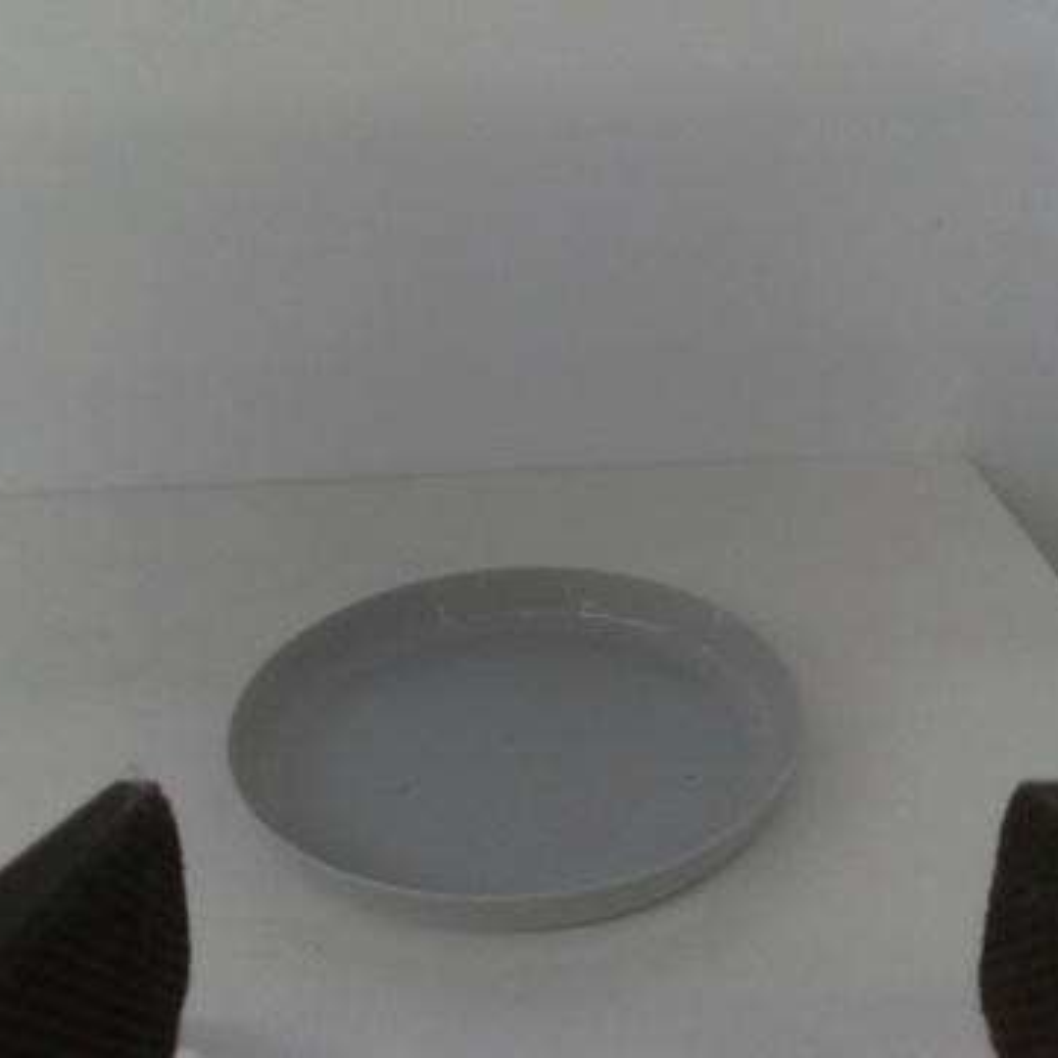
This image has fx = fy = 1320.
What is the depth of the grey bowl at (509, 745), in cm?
43.1
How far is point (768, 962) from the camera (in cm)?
35.4
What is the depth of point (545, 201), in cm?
58.9
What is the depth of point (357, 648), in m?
0.497
